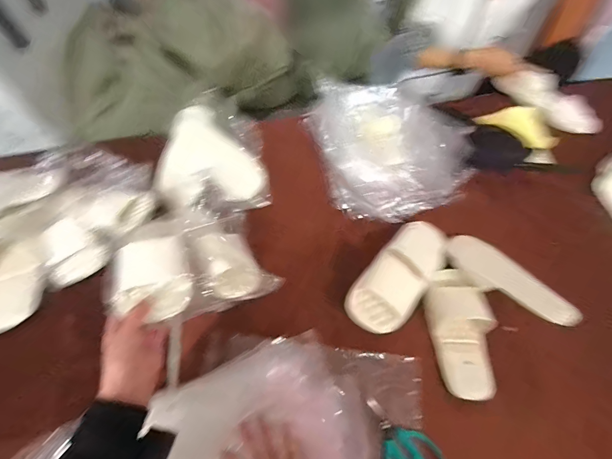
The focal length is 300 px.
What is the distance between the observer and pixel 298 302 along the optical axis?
0.62 metres

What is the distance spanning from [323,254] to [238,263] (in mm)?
188

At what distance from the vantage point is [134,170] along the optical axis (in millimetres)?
675

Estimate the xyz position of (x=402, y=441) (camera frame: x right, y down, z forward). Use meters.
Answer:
(0.158, 0.345, 0.498)

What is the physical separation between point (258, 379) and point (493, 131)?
83.8cm

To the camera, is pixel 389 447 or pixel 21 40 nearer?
pixel 389 447

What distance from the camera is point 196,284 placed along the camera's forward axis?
476 millimetres

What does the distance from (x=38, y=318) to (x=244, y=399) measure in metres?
0.44

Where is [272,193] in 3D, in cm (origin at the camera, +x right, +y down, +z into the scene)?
(-7.6, -8.3, 68.9)

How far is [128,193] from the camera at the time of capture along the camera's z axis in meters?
0.66

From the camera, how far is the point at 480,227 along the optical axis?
34.89 inches

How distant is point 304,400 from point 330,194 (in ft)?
1.42

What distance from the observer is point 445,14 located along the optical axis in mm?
907

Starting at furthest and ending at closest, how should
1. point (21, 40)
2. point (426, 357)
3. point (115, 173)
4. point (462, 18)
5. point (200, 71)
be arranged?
point (200, 71), point (21, 40), point (462, 18), point (115, 173), point (426, 357)

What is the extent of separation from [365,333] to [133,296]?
1.356 ft

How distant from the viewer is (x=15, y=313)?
572mm

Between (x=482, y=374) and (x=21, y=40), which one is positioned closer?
(x=482, y=374)

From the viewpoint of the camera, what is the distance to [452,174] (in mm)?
730

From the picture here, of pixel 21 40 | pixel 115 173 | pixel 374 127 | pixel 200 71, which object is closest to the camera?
pixel 115 173

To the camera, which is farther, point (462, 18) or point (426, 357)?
point (462, 18)

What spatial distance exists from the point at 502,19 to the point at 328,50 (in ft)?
3.62

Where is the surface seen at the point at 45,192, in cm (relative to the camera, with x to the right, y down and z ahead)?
(-55.3, -8.1, 64.4)

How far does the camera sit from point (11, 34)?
3.394 ft
